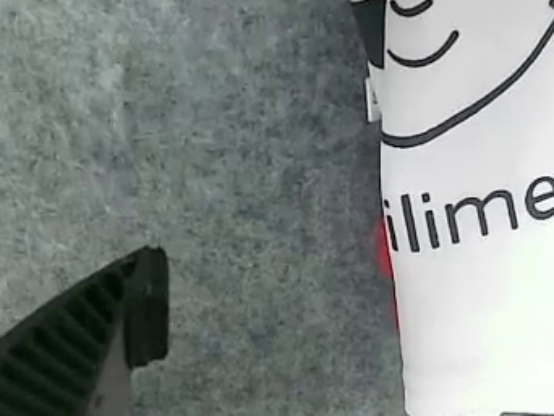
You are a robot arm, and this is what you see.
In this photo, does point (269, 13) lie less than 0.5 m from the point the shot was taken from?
Yes.
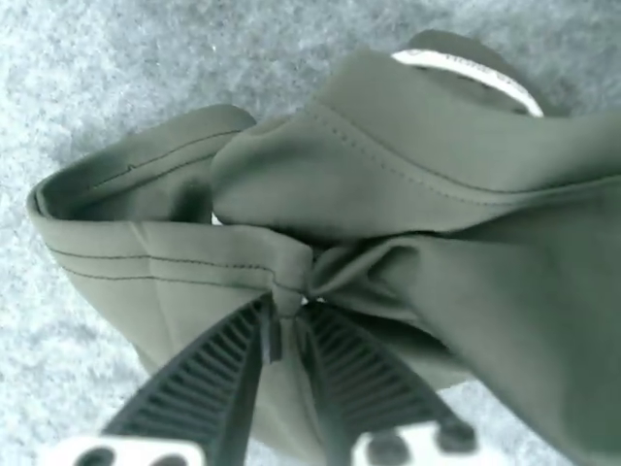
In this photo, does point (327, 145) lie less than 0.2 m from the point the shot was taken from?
Yes.
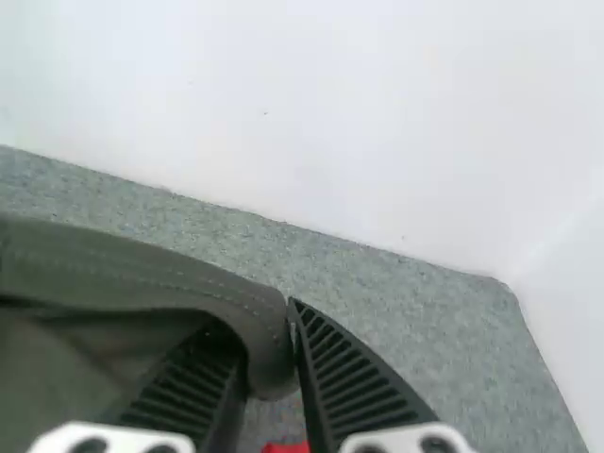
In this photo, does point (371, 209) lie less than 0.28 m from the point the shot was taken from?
No.
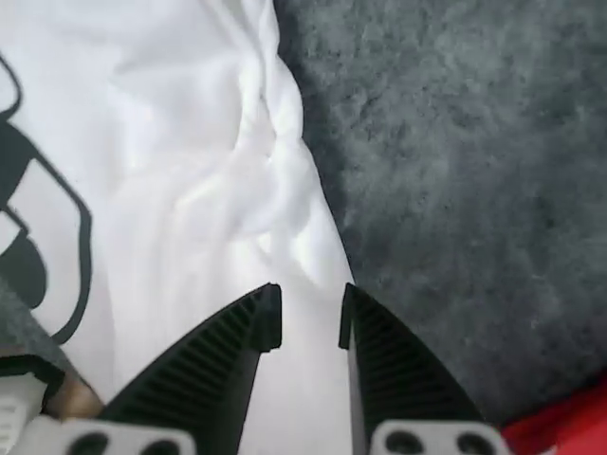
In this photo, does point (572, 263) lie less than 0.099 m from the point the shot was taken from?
No.
